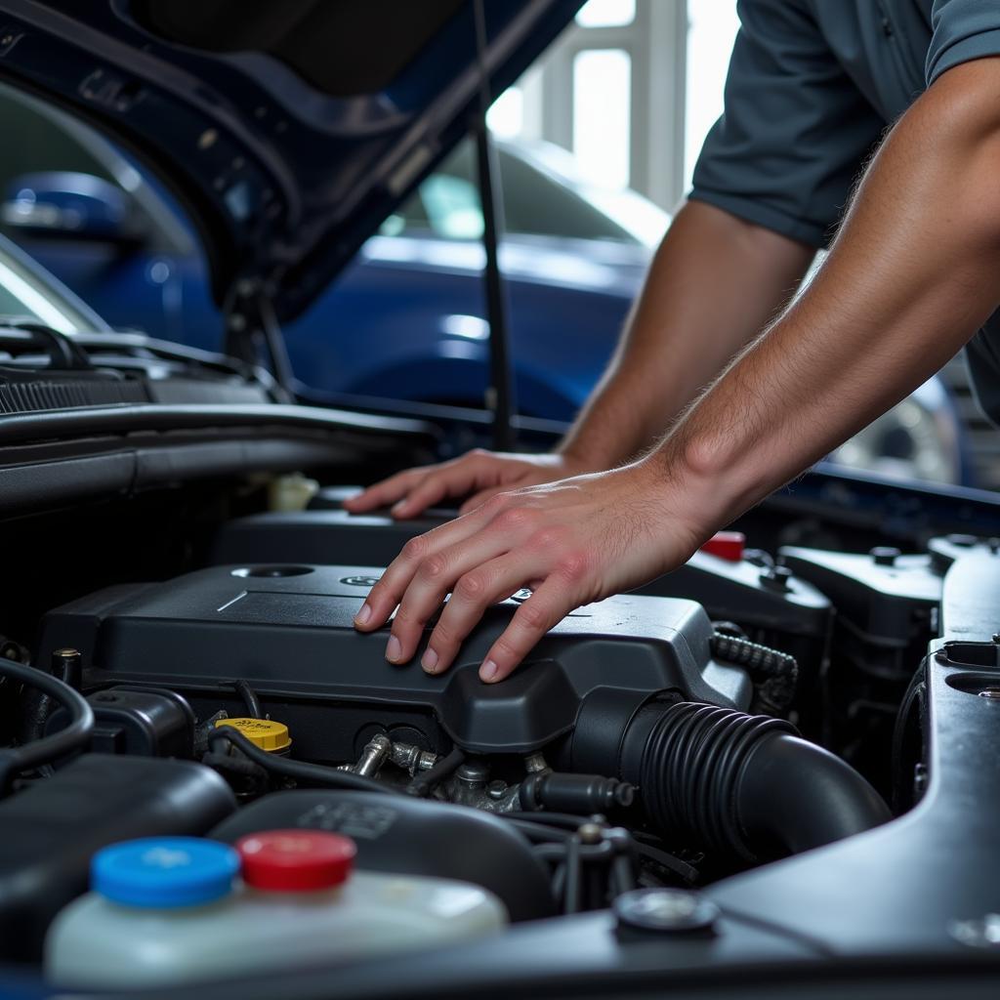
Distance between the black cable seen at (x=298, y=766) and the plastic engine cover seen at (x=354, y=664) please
0.15 meters

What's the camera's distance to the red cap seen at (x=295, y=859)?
1.03 meters

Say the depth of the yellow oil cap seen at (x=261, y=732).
1.35 meters

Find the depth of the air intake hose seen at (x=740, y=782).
1.32 meters

